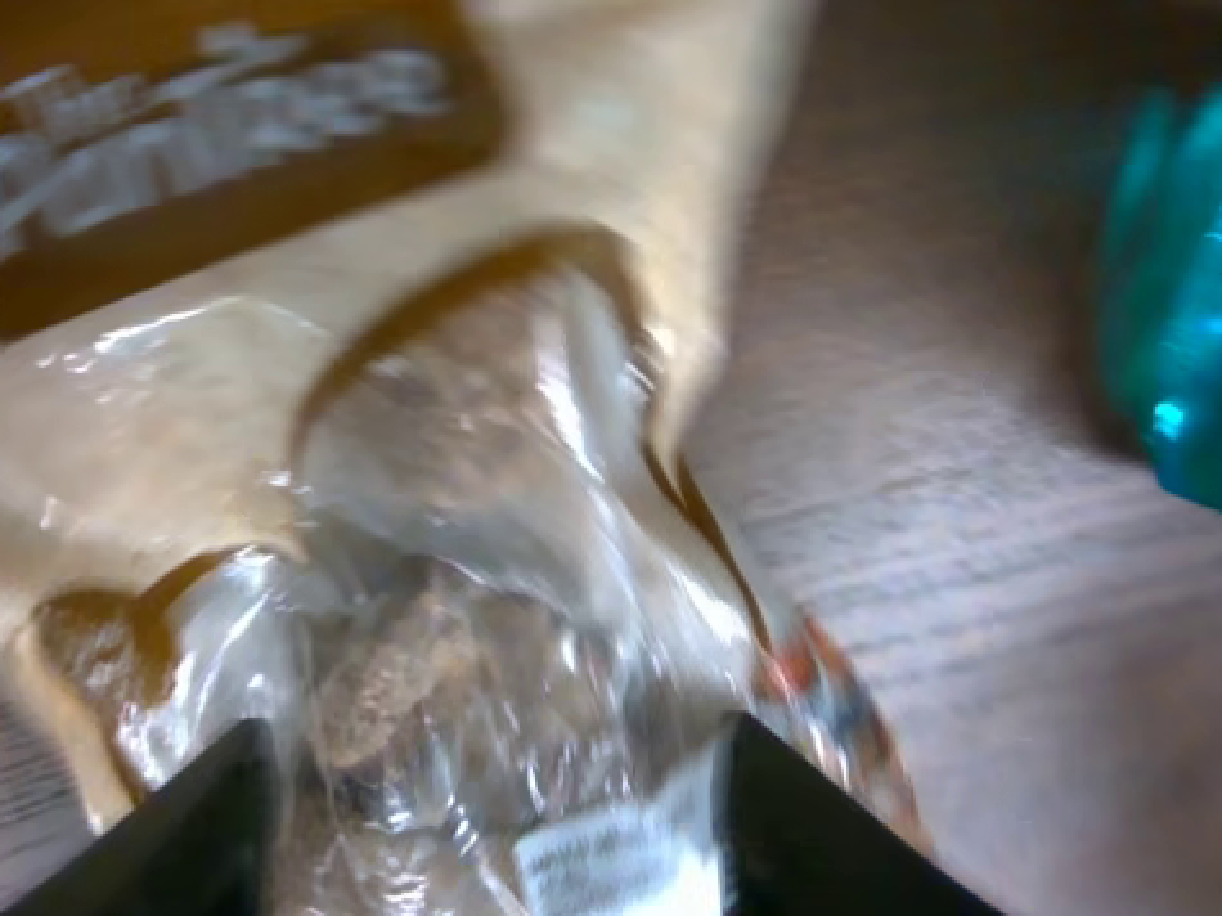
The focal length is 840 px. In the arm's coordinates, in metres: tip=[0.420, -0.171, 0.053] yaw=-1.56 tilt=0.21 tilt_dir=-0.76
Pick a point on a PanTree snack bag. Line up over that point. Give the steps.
PanTree snack bag: pixel (199, 348)
Where the gripper would land: (459, 607)
Error right in the picture ~ -0.039 m
Error up in the picture ~ 0.039 m
Picture right, in the arm's axes = (cos(yaw), sin(yaw)) = (cos(-1.56), sin(-1.56)) = (0.011, -1.000)
Picture up, in the arm's axes = (-sin(yaw), cos(yaw)) = (1.000, 0.011)
Move = error right * picture right + error up * picture up = -0.039 * (0.011, -1.000) + 0.039 * (1.000, 0.011) = (0.039, 0.039) m
Goal = tip + move = (0.420, -0.171) + (0.039, 0.039) = (0.459, -0.132) m
Distance to move = sqrt(0.039**2 + 0.039**2) = 0.055 m
Lined up to begin with (within 0.02 m)? 0.055 >= 0.02, so no
